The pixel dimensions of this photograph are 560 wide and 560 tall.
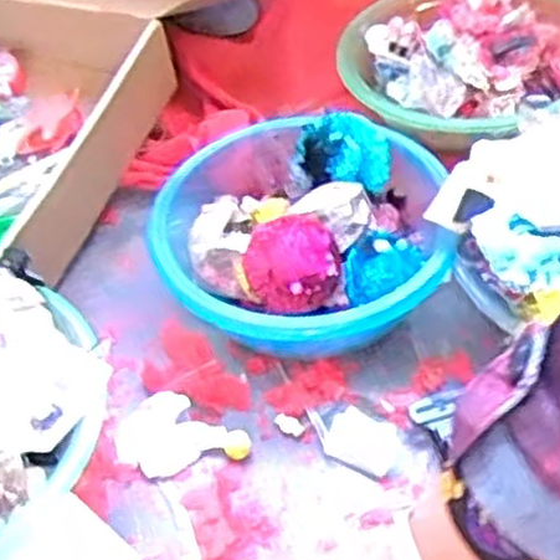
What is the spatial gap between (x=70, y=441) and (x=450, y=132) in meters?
0.40

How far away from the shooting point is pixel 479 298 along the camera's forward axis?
617 millimetres

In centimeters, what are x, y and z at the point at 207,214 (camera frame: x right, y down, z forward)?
(-5.5, -5.1, 69.5)

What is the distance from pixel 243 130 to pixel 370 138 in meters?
0.10

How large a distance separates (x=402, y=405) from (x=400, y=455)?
0.04 metres

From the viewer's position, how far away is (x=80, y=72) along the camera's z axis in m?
0.88

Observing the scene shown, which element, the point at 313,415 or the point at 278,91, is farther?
the point at 278,91

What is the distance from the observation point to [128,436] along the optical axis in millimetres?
621

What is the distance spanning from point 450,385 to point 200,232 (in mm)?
216

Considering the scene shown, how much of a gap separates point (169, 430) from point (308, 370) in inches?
4.17

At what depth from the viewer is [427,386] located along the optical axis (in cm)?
64.1

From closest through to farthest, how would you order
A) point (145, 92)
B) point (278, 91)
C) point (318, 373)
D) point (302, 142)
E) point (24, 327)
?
point (24, 327) → point (318, 373) → point (302, 142) → point (145, 92) → point (278, 91)

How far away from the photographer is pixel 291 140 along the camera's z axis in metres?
0.73

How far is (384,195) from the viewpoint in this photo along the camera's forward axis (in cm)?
71.8

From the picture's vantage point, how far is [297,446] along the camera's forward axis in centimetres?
61.8

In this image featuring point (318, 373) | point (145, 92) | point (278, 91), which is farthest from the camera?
point (278, 91)

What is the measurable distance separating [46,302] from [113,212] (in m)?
0.19

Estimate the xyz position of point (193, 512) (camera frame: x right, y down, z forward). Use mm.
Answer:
(-55, 148, 586)

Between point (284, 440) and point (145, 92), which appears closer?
point (284, 440)

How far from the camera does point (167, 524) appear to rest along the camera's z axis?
0.59 metres

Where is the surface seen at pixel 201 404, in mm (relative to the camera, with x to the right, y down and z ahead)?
(-54, 86, 633)

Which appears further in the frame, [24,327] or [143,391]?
[143,391]

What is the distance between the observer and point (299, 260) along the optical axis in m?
0.62
